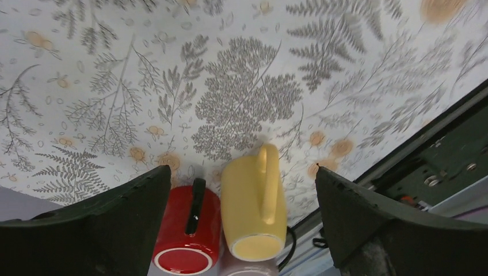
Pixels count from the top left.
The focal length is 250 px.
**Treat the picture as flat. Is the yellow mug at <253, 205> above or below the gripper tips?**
Below.

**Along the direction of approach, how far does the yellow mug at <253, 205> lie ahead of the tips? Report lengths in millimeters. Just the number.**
32

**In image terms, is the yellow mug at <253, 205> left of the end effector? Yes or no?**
No.

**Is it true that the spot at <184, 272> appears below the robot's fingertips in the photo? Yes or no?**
Yes.

